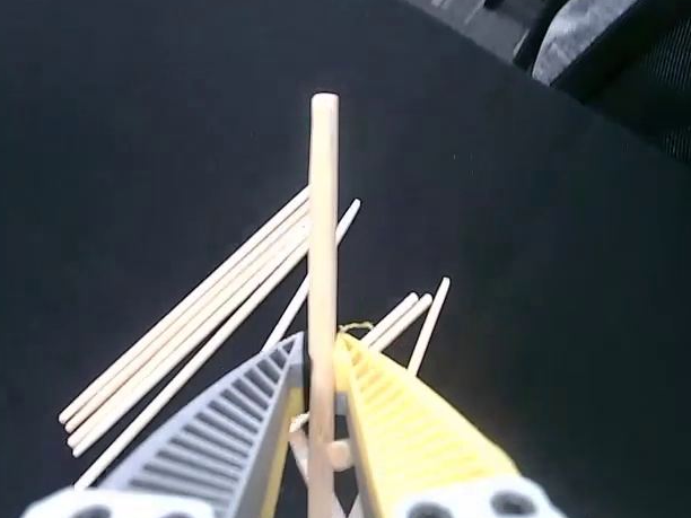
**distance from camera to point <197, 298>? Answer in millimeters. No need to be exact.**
Maybe 291 mm.

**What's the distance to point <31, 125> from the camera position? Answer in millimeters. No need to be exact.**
I'd say 304 mm.

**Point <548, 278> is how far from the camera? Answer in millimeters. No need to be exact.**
The depth is 315 mm.

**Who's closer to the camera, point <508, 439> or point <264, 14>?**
Point <508, 439>, by the look of it.

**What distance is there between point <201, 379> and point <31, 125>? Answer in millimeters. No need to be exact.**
roughly 183 mm

